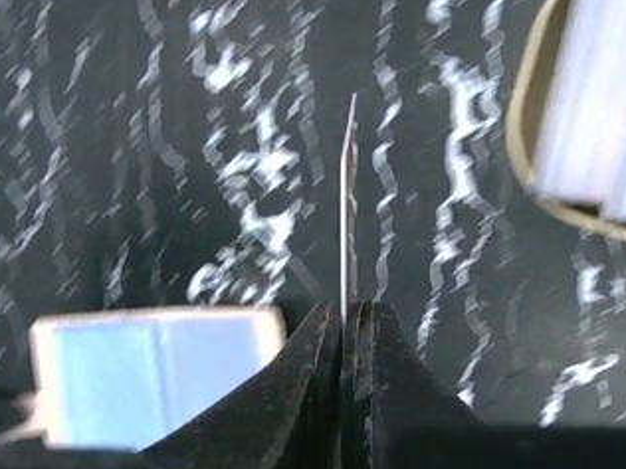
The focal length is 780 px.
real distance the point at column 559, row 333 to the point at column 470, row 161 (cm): 9
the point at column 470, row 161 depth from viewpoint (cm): 34
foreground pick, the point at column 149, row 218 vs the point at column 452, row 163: point at column 452, row 163
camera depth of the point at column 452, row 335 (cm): 36
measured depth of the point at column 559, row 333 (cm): 33
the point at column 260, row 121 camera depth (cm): 39
